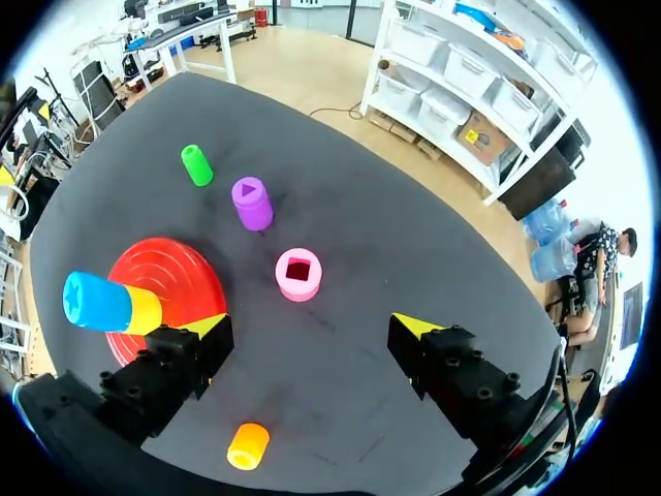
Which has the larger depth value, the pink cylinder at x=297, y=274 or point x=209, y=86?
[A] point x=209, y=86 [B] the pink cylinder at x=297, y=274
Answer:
A
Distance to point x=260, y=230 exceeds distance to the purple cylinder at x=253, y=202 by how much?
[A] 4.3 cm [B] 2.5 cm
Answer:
A
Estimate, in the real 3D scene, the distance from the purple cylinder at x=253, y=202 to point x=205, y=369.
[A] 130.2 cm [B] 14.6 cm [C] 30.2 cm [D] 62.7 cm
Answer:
B
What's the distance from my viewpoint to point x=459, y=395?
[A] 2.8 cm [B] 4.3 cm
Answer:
B
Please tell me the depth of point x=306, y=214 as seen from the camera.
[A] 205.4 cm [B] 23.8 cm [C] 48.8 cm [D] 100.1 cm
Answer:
B
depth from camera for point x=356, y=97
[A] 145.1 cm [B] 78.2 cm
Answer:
A
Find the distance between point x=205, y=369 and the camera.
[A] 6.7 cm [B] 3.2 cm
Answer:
A
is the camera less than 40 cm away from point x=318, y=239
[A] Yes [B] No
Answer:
A
